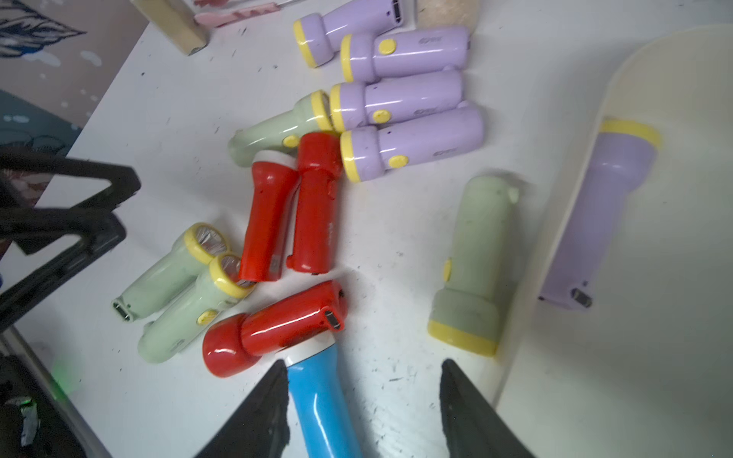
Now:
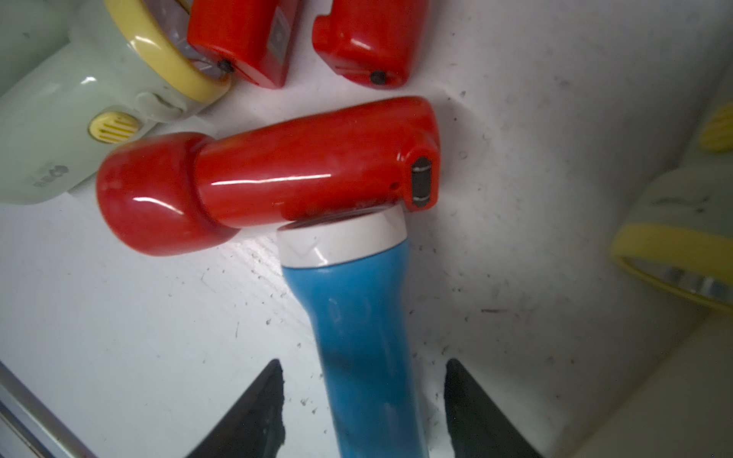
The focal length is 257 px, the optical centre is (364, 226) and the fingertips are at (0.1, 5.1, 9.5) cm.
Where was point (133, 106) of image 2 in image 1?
[216, 307]
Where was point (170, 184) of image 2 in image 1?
[231, 340]
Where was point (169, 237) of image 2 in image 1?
[230, 366]
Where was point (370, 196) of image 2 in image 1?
[313, 329]
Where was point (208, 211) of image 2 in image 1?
[246, 350]
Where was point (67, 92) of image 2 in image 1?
[191, 306]
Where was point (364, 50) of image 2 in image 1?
[306, 269]
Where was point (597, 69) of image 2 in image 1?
[413, 245]
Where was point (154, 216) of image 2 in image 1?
[224, 357]
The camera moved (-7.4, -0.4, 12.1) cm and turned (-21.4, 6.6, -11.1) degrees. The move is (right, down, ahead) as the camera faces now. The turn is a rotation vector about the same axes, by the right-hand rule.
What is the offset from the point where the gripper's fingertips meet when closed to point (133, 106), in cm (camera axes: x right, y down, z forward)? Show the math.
Same point in image 1: (216, 307)
Lens distortion: small, but non-square pixels can throw off triangulation
Depth: about 10.0 cm
Right of the camera: about -9.0 cm
Down from the camera: about -4.4 cm
From the fingertips = (right, down, depth) - fingertips = (-9.0, -4.4, 10.0) - (0.1, 5.1, 9.5) = (-9.1, -9.5, 0.5) cm
Between the fingers? no
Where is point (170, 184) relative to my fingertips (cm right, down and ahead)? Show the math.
Same point in image 1: (231, 340)
Lens distortion: small, but non-square pixels can throw off triangulation
Depth: about 8.9 cm
Right of the camera: about -6.7 cm
Down from the camera: about -1.3 cm
From the fingertips = (right, down, depth) - fingertips = (-6.7, -1.3, 8.9) - (0.1, 5.1, 9.5) = (-6.8, -6.4, -0.6) cm
Between the fingers? no
